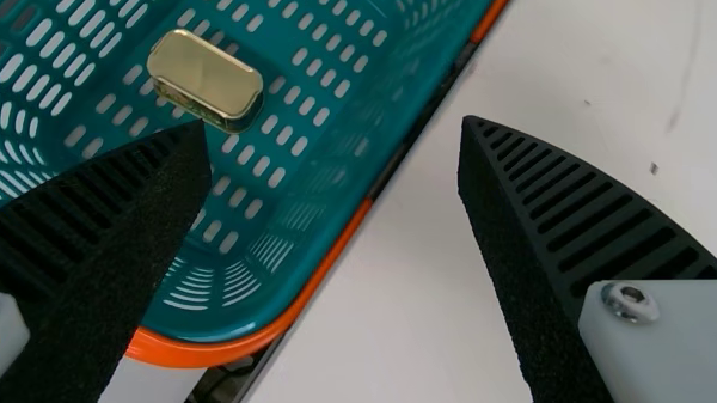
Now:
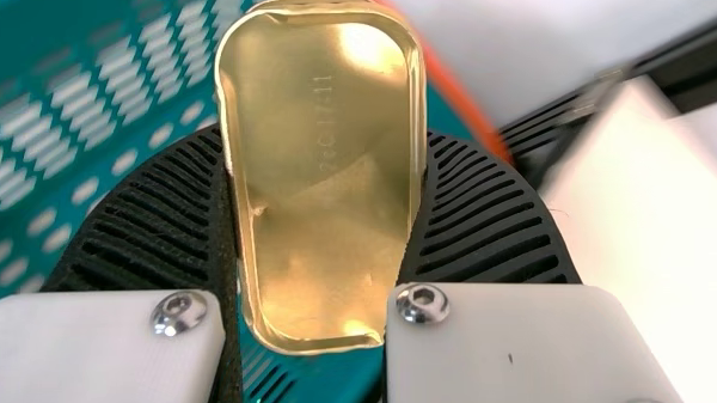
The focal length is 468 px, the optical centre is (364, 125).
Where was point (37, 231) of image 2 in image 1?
[131, 78]
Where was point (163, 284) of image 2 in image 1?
on the gripper
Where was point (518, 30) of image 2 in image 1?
out of view
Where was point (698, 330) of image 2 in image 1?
[716, 34]
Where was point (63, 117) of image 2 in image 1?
out of view
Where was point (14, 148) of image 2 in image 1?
out of view
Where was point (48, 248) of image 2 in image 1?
[143, 91]
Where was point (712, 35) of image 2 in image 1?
out of view
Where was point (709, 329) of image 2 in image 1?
out of view
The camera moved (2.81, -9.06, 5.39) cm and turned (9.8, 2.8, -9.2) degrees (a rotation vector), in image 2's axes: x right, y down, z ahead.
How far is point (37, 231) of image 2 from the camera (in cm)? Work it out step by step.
Match in image 1: (131, 78)
Lens distortion: small
Without the rotation = (131, 78) rotated by (-9.8, -2.8, 9.2) degrees = (109, 119)
Disparity in y = 119 - 231 = -112 px
Pixels from centre = 119 - 125 = -6 px
Depth = (focal length * move down - pixels from centre * move ahead) / disparity = (468 * (-9.06) - (-6) * 5.39) / (-112) = (-4240.08 - (-32.34)) / (-112) = -4207.74 / (-112) = 37.6 cm
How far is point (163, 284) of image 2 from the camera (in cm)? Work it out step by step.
Match in image 1: it moves with the camera, so can't triangulate
Estimated depth ~ 7.8 cm
